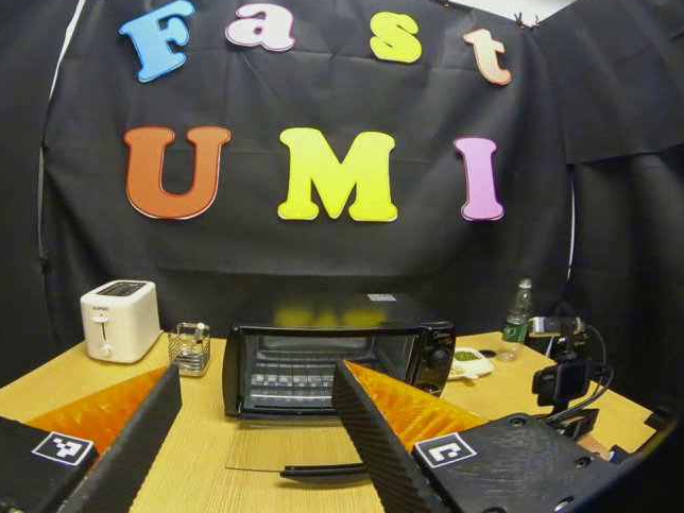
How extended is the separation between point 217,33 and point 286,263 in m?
0.813

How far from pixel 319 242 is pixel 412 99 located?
566mm

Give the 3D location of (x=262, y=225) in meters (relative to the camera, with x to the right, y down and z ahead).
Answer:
(-0.200, -0.088, 0.840)

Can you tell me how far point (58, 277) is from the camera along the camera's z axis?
2.338 ft

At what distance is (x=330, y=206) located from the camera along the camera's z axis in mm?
877

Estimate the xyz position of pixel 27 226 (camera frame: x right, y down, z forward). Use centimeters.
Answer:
(-82.1, -6.6, 60.8)

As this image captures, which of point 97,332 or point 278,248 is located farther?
point 278,248

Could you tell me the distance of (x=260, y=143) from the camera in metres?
0.829

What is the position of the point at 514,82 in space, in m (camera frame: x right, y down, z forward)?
(0.649, -0.639, 0.927)

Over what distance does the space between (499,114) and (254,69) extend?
785mm

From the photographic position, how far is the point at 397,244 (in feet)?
3.013

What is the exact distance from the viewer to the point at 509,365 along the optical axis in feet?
2.143

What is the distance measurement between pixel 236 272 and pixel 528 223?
0.888m

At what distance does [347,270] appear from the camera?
89.6cm

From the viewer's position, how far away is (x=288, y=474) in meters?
0.339

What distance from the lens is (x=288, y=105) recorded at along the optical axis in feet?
2.745

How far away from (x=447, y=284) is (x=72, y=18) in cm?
153.1

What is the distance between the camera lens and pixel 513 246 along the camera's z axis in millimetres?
987

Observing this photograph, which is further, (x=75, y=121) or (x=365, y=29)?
(x=365, y=29)

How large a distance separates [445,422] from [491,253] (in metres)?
0.982

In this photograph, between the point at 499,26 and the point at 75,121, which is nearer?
the point at 75,121
